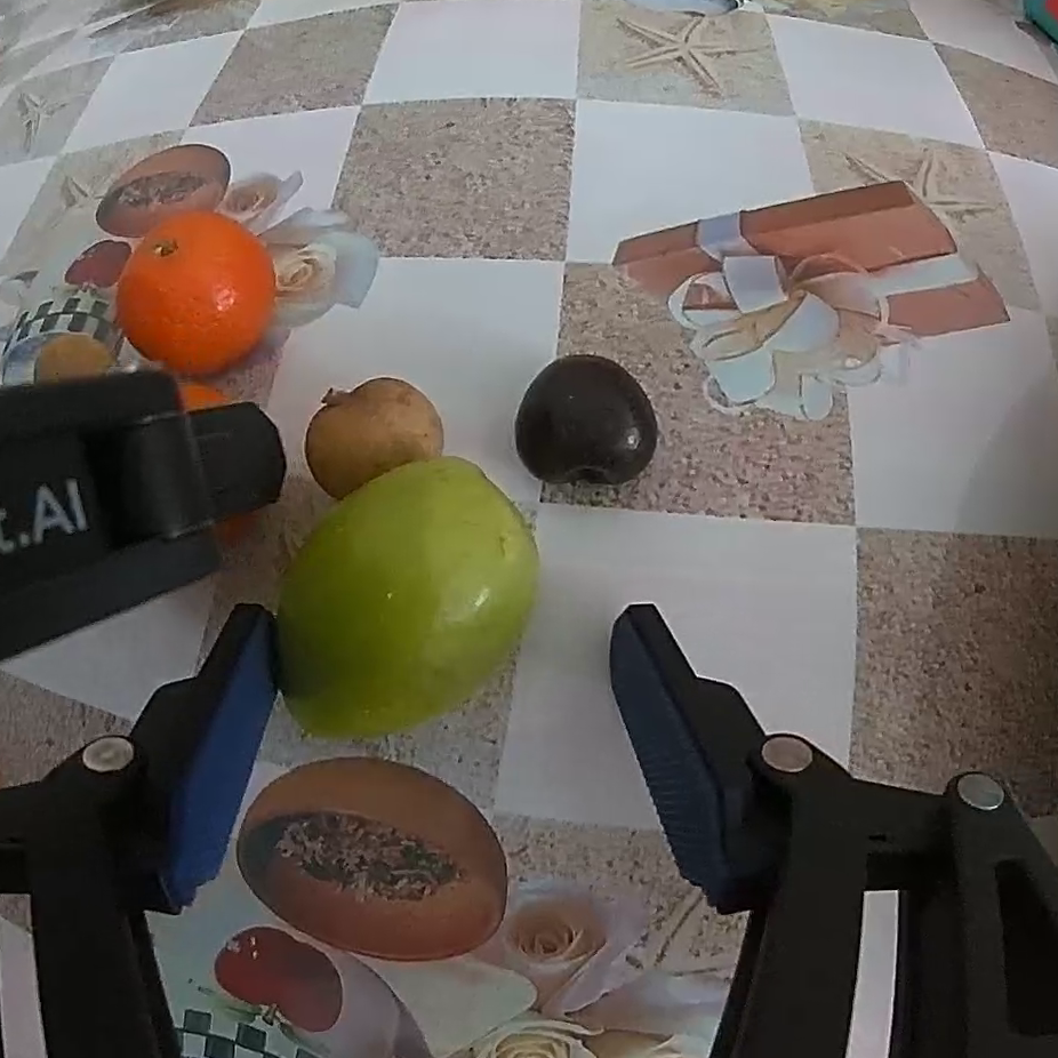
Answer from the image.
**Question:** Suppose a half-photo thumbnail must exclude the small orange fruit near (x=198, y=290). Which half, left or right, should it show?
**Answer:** right

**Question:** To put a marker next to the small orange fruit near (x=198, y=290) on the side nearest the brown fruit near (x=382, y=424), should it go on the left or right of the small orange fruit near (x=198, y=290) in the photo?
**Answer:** right

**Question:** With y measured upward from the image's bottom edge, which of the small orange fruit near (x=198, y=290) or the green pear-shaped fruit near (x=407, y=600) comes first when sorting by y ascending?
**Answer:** the green pear-shaped fruit

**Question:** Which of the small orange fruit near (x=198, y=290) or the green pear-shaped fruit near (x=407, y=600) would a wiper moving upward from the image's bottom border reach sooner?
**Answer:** the green pear-shaped fruit

